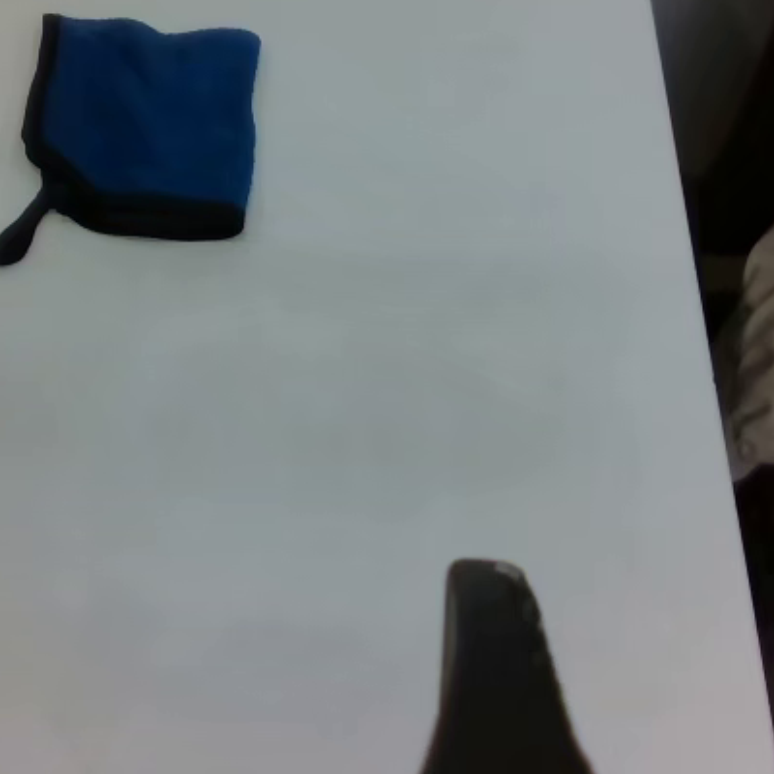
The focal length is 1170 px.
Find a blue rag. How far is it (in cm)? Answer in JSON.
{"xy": [140, 122], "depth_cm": 55.7}
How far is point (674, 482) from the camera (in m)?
0.493
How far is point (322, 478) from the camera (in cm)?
48.9
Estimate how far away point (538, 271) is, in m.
0.538
